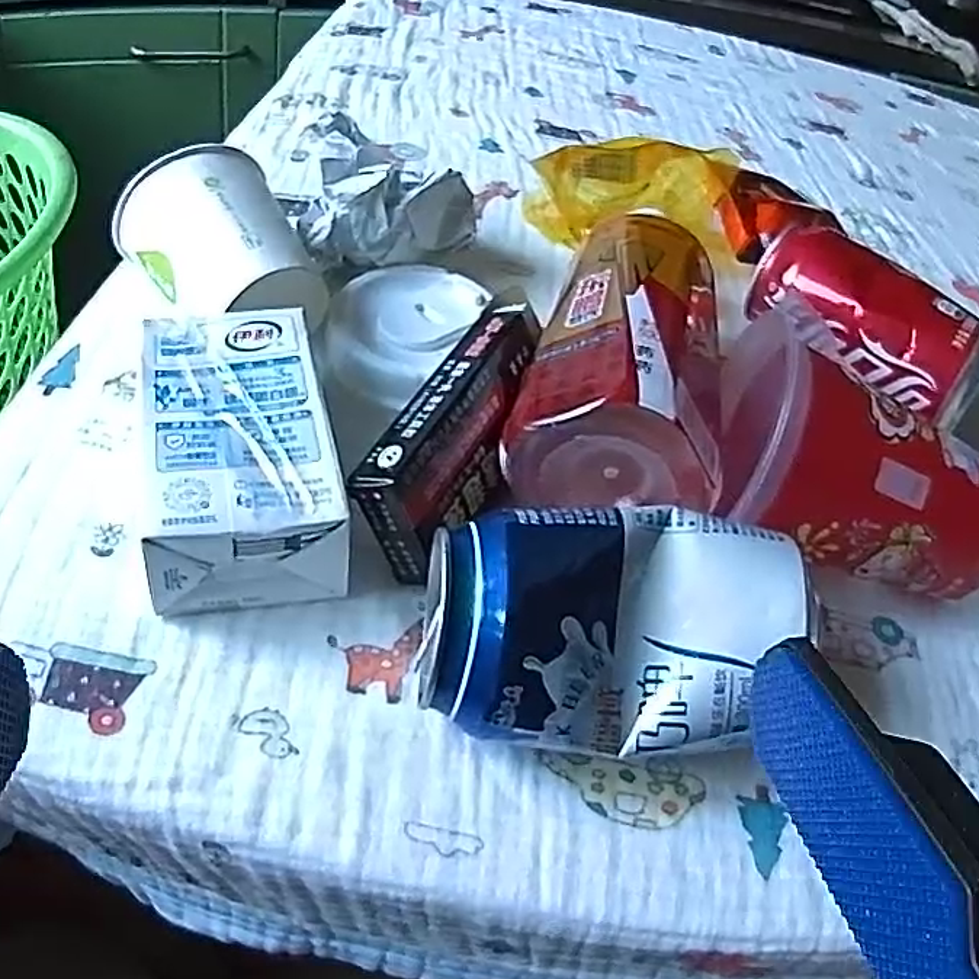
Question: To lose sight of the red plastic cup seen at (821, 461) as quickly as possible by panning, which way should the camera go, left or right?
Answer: Left.

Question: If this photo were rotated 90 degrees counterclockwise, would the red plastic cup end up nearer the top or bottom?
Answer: Top.

